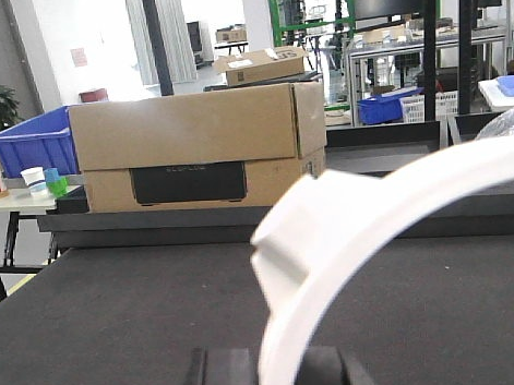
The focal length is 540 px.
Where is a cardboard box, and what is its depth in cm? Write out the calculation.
Pixel: (184, 152)
Opposite edges: (80, 164), (325, 139)
Span in pixels = √((325 − 80)² + (164 − 139)²) = 246 px
True span ≈ 49.2 cm
Distance from the camera = focal length × true span ÷ span in pixels = 540 × 49.2 ÷ 246 = 108.0 cm
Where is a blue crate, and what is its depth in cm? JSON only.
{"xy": [38, 141], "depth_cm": 167.5}
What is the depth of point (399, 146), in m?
1.551
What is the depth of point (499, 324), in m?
0.701
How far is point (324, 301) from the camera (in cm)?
8.6
